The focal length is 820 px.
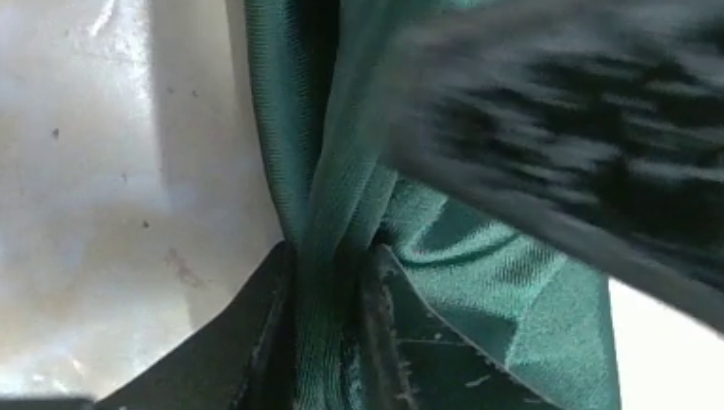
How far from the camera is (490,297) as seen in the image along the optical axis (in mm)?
173

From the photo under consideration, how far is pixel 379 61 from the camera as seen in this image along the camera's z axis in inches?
5.09

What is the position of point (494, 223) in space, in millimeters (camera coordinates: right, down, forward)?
(26, 3, 161)

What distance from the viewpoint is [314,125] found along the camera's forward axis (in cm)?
13.6

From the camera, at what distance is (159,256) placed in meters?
0.138

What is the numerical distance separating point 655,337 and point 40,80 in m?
0.168

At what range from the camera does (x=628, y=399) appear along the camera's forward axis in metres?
0.221

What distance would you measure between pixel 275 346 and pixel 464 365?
2.4 centimetres

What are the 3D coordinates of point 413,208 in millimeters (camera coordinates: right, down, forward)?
(9, 0, 150)

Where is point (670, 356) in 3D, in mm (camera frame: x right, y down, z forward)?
(83, 41, 227)

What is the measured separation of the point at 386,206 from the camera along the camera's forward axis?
0.147 m

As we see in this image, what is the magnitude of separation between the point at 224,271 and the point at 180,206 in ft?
0.053

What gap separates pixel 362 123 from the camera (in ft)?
0.431

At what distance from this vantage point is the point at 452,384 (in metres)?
0.086

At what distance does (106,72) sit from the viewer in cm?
12.0

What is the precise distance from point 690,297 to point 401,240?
3.39 inches

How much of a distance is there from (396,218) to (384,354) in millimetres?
56
